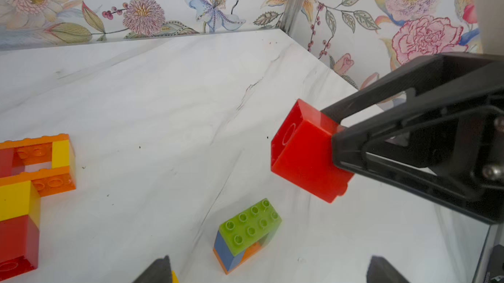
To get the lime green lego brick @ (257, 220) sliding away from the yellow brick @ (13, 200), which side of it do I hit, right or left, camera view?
left
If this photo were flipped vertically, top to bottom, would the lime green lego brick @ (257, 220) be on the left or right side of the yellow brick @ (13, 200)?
right
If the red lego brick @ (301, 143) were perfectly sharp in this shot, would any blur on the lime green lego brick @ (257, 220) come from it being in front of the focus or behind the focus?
behind the focus
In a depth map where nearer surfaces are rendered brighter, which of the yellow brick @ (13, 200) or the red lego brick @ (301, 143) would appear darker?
the yellow brick
